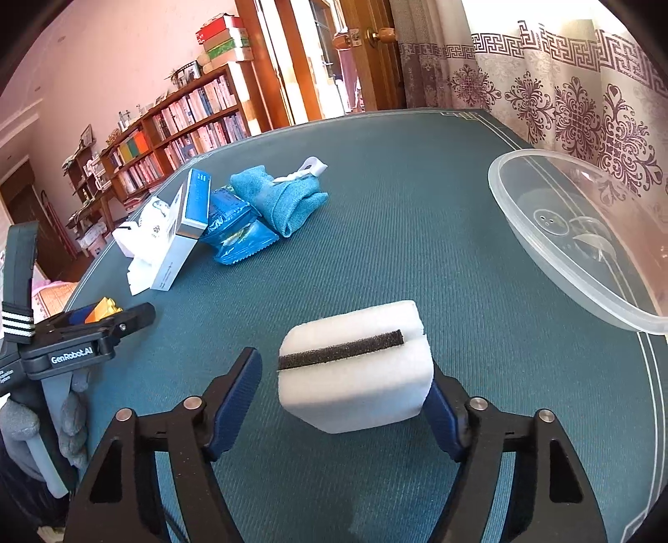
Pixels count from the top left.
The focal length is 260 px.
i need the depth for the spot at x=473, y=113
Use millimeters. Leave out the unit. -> 393
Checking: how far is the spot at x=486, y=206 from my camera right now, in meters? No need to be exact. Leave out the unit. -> 0.19
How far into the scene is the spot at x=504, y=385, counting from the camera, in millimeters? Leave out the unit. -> 99
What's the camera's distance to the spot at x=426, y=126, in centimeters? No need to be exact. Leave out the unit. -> 36
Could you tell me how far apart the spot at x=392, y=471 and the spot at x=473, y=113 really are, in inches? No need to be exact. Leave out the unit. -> 23
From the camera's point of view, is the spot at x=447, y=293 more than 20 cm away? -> nope
